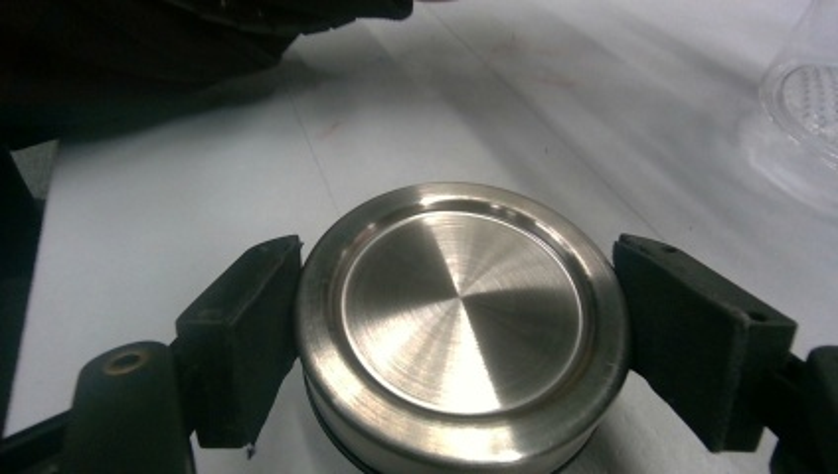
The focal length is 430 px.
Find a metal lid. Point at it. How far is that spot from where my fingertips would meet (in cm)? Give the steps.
Where the fingertips would meet: at (452, 261), depth ≈ 11.2 cm
Metal lid: at (463, 330), depth ≈ 7.7 cm
Forward = object depth − fingertip depth = 7.7 − 11.2 = -3.5 cm
Right of the fingertips ≈ -0.1 cm
Down from the fingertips ≈ 1.0 cm
Distance = √(forward² + right² + down²) = √((-3.5)² + (-0.1)² + 1.0²) = 3.6 cm
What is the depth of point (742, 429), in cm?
6.4
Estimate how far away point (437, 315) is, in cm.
7.9
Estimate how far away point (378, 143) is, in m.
0.177
